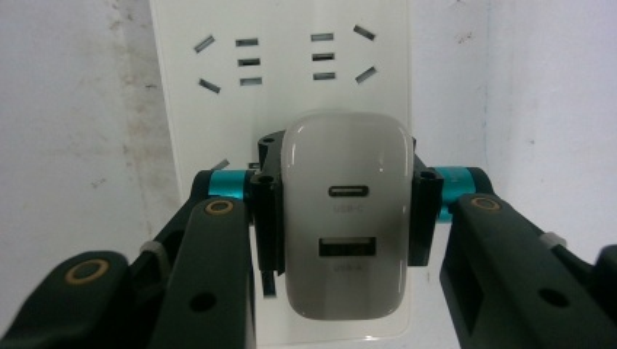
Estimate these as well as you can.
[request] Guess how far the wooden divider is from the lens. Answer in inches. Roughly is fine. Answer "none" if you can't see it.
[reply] none
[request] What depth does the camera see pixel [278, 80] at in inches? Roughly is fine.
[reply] approximately 4 inches
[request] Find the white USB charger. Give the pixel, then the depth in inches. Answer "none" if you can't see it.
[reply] [347, 218], 3 inches
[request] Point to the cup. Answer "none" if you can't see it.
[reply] none
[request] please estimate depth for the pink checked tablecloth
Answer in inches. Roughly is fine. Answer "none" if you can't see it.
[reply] none
